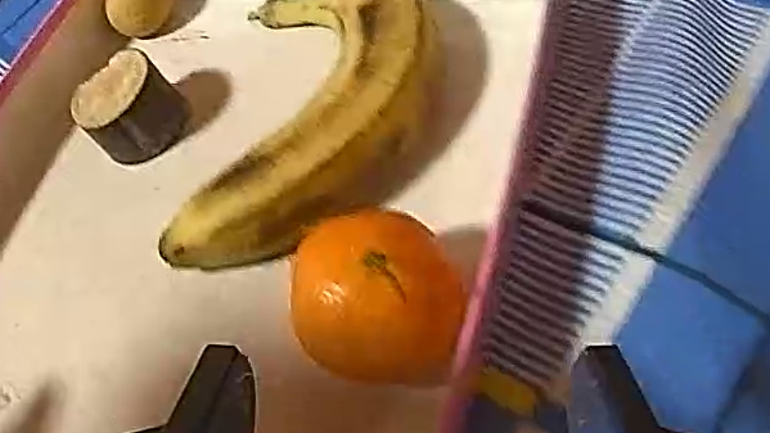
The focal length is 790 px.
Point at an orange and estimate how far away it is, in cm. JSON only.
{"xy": [379, 297], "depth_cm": 16.9}
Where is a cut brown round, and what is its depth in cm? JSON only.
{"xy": [129, 107], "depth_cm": 23.9}
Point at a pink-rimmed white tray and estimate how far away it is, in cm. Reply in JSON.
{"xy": [68, 284], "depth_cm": 22.9}
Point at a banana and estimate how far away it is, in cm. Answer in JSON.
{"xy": [325, 122], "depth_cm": 21.1}
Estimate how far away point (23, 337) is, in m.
0.220
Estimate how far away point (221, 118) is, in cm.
26.0
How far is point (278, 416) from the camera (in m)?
0.188
